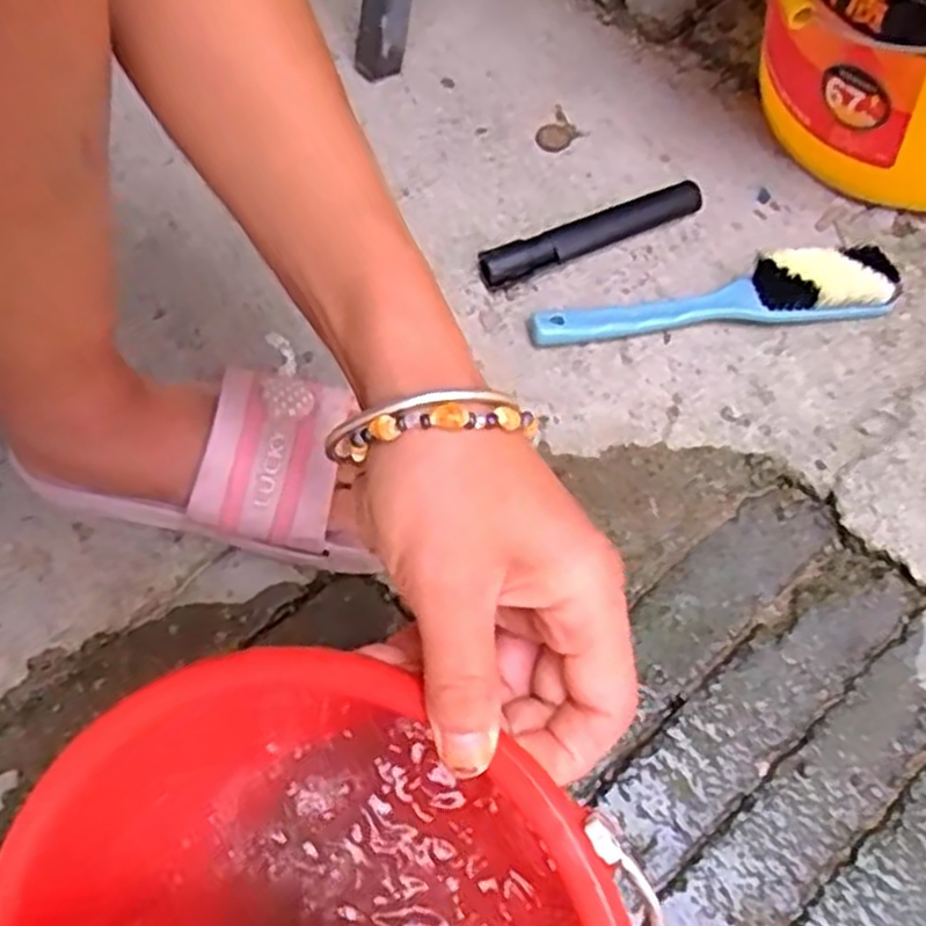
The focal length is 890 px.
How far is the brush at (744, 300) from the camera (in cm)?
55.5
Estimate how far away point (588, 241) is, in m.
0.57
